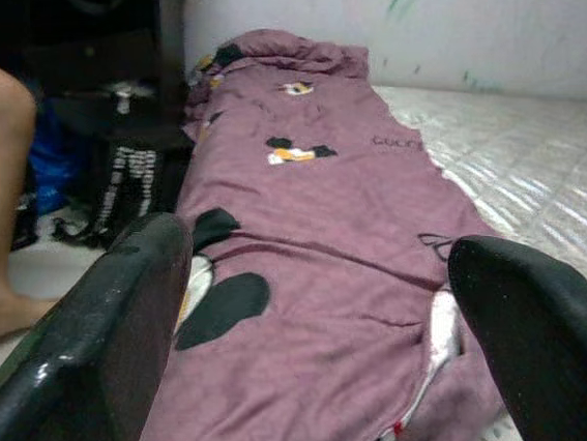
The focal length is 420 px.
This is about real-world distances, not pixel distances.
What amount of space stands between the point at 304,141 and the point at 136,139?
0.477 metres

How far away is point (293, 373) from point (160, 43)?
963mm

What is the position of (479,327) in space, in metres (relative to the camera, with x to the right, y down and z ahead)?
(0.040, 0.023, 0.090)

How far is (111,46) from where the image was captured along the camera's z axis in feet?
3.295

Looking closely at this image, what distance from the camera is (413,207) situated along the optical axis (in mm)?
616

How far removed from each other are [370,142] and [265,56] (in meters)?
0.639

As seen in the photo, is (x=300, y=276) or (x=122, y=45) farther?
(x=122, y=45)

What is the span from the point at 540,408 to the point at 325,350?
27.2 centimetres

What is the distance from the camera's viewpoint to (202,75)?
1.332 m

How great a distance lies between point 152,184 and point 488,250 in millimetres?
1088

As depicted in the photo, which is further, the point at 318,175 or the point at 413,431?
the point at 318,175

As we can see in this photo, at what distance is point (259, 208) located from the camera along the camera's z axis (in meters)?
0.574

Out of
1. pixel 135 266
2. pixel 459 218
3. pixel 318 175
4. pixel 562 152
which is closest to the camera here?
pixel 135 266

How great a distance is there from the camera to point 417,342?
1.110 feet

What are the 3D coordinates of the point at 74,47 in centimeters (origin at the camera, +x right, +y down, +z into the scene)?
(-51.6, -40.8, 99.0)

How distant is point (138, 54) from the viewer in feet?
3.383

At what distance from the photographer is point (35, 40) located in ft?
3.185

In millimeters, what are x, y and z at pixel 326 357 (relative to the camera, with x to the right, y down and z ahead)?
(25, 106, 325)

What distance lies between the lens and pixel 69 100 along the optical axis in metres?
1.062

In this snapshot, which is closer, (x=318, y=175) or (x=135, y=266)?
(x=135, y=266)

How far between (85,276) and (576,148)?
121.8 centimetres

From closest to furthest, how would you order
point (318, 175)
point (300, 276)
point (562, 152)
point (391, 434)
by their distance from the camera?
point (391, 434) → point (300, 276) → point (318, 175) → point (562, 152)

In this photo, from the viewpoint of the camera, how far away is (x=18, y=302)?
870 millimetres
